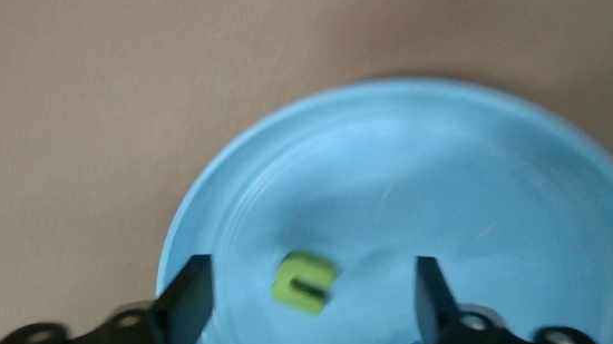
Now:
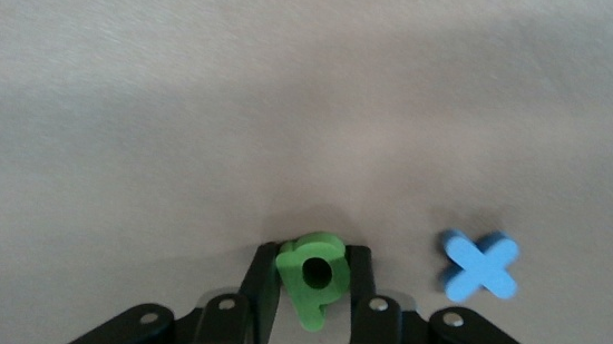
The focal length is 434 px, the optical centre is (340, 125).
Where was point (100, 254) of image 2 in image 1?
out of view
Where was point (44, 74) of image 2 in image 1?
out of view
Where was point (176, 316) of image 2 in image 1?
on the gripper
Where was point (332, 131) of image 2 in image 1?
out of view
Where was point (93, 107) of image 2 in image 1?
out of view
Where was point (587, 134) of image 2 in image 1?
out of view
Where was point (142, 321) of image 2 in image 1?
on the gripper
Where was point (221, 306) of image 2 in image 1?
on the gripper
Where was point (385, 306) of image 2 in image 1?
on the gripper
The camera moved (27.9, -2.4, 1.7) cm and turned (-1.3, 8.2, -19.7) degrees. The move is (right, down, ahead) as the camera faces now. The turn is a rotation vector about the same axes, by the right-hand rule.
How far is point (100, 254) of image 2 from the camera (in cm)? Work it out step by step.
In image 1: out of view, so can't triangulate
Depth ~ 15.9 cm
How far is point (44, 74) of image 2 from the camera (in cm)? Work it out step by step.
In image 1: out of view, so can't triangulate
Depth ~ 14.8 cm
